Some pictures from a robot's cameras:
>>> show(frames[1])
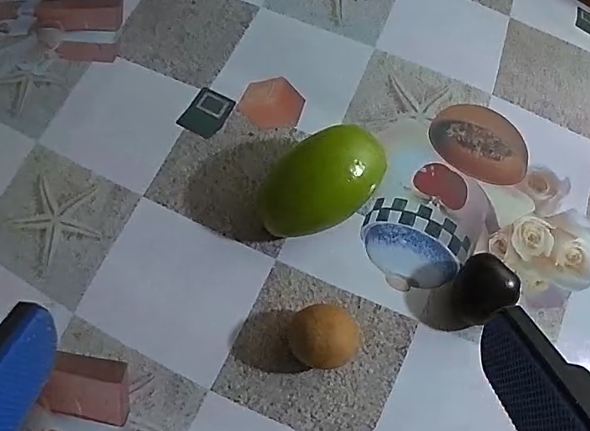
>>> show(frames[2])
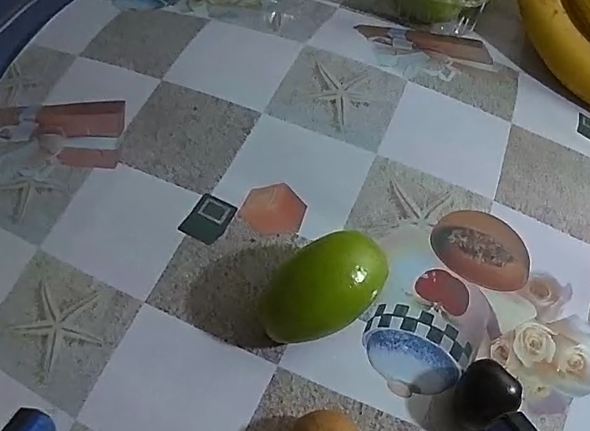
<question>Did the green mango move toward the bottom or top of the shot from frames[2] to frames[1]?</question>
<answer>Top</answer>
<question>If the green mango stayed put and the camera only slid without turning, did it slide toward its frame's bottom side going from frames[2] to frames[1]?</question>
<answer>Yes</answer>
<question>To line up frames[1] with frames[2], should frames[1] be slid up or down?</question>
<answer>Down</answer>
